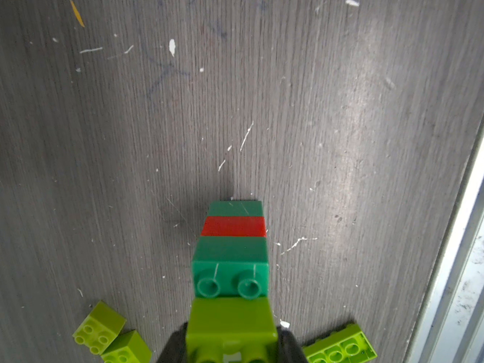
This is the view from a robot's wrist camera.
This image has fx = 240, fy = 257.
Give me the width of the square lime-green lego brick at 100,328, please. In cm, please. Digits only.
3.1
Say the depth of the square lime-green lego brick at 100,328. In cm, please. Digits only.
22.0
